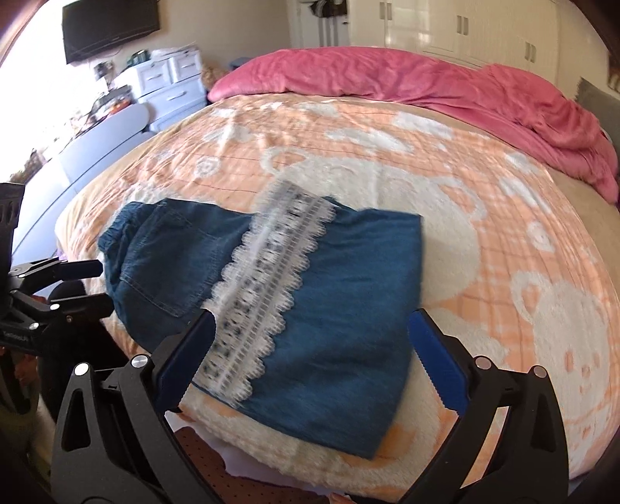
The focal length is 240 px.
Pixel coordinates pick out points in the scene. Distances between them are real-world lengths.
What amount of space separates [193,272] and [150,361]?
0.166 metres

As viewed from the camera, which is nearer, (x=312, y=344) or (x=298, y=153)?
(x=312, y=344)

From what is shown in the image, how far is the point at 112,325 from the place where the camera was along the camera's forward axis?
0.206 m

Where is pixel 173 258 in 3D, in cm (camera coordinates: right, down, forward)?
(-14.3, 1.1, 22.0)

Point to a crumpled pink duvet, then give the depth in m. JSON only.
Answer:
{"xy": [426, 78], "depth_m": 0.578}

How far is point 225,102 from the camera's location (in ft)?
2.408

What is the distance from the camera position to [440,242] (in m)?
0.248

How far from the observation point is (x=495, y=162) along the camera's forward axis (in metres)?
0.378

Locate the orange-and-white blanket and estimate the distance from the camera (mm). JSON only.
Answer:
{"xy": [465, 193], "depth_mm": 307}

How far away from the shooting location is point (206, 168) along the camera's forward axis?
15.27 inches

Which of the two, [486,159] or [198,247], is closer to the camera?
[198,247]

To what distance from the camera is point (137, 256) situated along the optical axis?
0.199 meters

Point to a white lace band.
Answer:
[271, 271]

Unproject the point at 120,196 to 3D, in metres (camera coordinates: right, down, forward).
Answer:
(-0.375, -0.101, 0.353)

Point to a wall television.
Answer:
(110,27)

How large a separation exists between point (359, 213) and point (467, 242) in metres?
0.145

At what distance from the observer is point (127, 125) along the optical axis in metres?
0.912

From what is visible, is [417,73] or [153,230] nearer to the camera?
[153,230]

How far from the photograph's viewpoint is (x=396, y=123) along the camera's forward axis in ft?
1.595

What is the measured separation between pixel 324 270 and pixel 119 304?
205 millimetres

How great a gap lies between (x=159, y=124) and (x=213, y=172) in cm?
125.7
